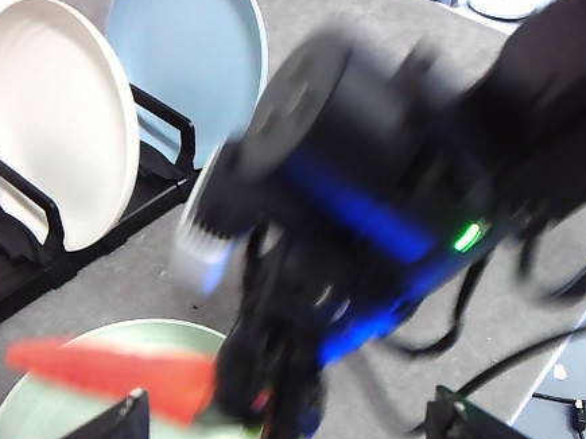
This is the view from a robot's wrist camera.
Quick one: fingertip distance to the carrot at (113, 372)? Use inches. Answer in a sentence.
=> It measures 7.3 inches.
